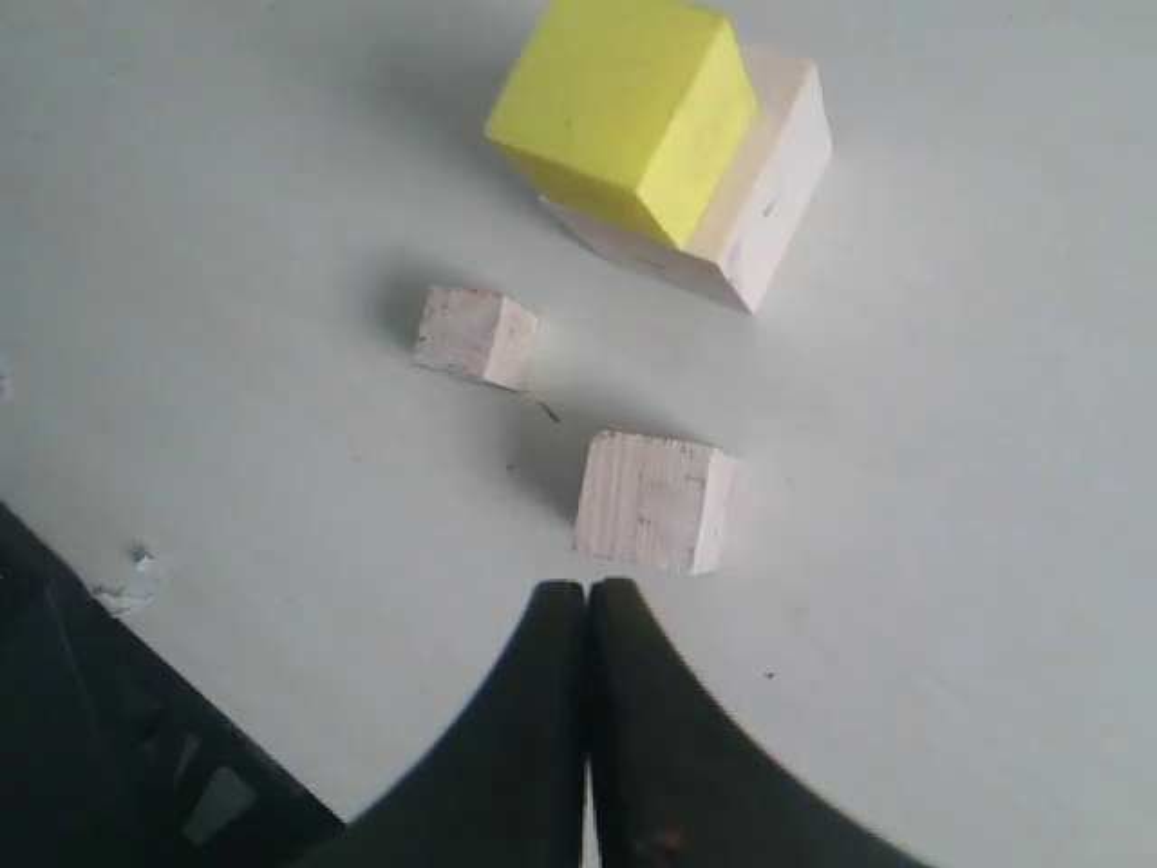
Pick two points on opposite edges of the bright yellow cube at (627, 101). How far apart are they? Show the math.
Real size ≈ 8.0 cm
Opposite edges: (524, 47), (731, 156)
Size in pixels = √((731 − 524)² + (156 − 47)²) = 234 px
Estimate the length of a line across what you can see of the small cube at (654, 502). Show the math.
Real size ≈ 4.9 cm
Opposite edges: (644, 564), (665, 439)
Size in pixels = √((665 − 644)² + (564 − 439)²) = 127 px
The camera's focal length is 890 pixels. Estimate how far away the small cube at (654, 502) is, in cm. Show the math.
Depth = focal length × real size ÷ size in pixels = 890 × 4.9 ÷ 127 = 34.3 cm
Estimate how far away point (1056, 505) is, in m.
0.338
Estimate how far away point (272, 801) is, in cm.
57.1
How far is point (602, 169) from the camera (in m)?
0.274
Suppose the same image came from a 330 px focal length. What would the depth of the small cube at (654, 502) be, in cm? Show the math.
Depth = focal length × real size ÷ size in pixels = 330 × 4.9 ÷ 127 = 12.7 cm
